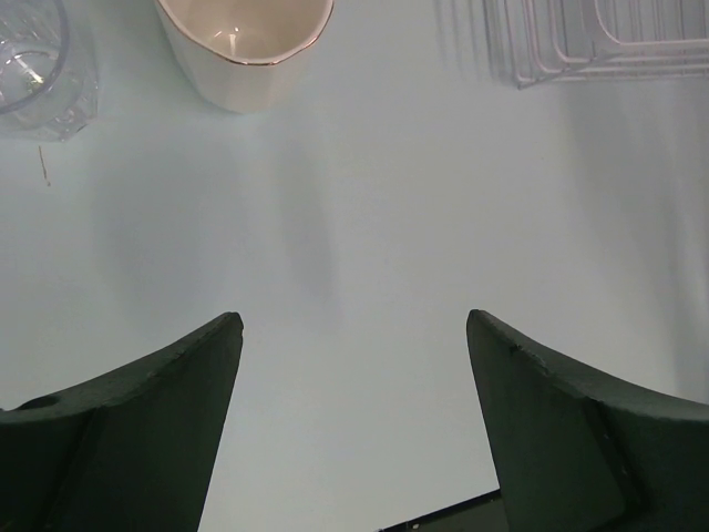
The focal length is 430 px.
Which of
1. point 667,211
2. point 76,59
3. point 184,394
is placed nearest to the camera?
point 184,394

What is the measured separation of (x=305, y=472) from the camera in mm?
332

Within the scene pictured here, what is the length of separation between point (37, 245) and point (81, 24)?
0.144m

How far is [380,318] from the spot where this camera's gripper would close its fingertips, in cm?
19.6

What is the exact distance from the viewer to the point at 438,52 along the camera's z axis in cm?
34.7

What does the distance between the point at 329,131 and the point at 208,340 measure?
24.2 cm

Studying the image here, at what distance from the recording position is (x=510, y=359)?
107mm

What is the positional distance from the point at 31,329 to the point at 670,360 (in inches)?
21.79

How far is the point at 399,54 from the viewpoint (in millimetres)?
338

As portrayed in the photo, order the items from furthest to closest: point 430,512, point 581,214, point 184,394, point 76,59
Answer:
1. point 581,214
2. point 430,512
3. point 76,59
4. point 184,394

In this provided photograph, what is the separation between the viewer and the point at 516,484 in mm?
104

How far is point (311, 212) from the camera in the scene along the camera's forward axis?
32.4 centimetres

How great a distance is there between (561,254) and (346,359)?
217 mm

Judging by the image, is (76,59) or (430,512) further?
(430,512)

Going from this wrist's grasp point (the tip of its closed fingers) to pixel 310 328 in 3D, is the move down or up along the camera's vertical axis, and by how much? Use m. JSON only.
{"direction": "down", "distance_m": 0.027}

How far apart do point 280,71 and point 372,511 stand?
0.330 metres

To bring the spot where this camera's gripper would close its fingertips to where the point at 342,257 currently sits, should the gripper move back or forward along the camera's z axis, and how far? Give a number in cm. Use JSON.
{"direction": "forward", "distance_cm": 18.3}

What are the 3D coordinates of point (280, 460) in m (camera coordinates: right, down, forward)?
(-0.059, 0.144, 0.326)

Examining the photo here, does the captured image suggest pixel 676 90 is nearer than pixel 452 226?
No

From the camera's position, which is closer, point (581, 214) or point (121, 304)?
point (121, 304)

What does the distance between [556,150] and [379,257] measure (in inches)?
7.57

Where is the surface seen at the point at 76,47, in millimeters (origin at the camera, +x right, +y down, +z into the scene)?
(-180, -142, 274)

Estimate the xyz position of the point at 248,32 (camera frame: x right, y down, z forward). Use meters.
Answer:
(-0.077, -0.166, 0.302)

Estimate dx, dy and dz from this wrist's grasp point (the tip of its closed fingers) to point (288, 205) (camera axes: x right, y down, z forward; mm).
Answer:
(-49, -65, 169)

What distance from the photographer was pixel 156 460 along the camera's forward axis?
0.087m

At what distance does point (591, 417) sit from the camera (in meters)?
0.070

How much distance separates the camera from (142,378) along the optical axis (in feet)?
0.291
